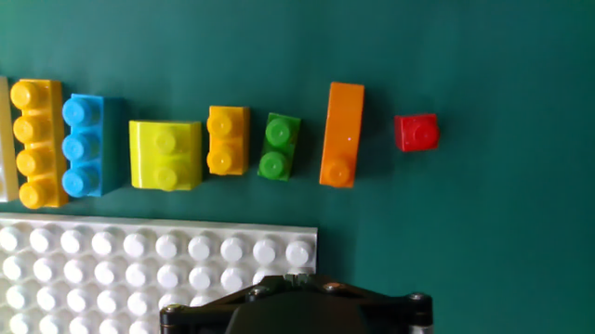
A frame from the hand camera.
(1) What distance is pixel x=247, y=228 from the camera at? In millimeters, please. Roughly is fine.
Solution: 417
(2) Distance, pixel x=285, y=157 to pixel x=247, y=228? In millimeters, please. Roughly is fine.
Solution: 82
(3) Checking: how far is pixel x=285, y=157 from my camera right now? In millimeters, please. Roughly is fine.
Solution: 398
(4) Quick one: depth of pixel x=504, y=257? In millimeters, please. Roughly is fine.
Solution: 432
(5) From pixel x=42, y=213, how far is pixel x=467, y=59? In millimeters, please. Roughly is fine.
Solution: 454
